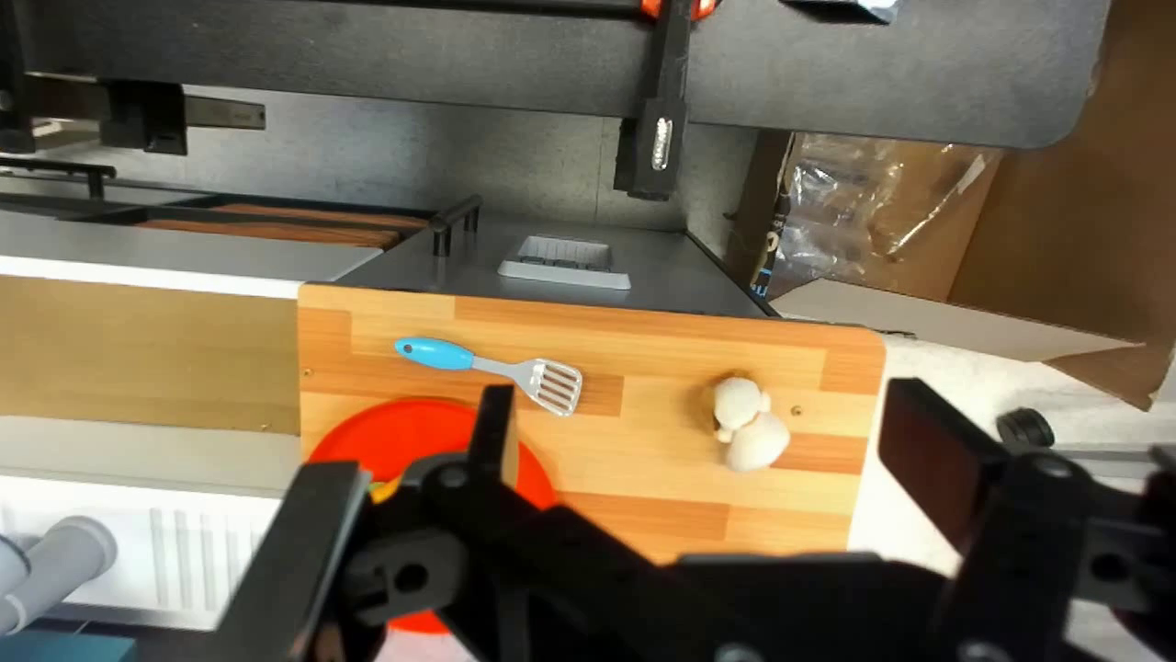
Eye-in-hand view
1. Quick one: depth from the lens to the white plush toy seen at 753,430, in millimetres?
443
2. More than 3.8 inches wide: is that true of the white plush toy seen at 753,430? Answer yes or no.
No.
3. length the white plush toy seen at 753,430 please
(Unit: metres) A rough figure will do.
0.07
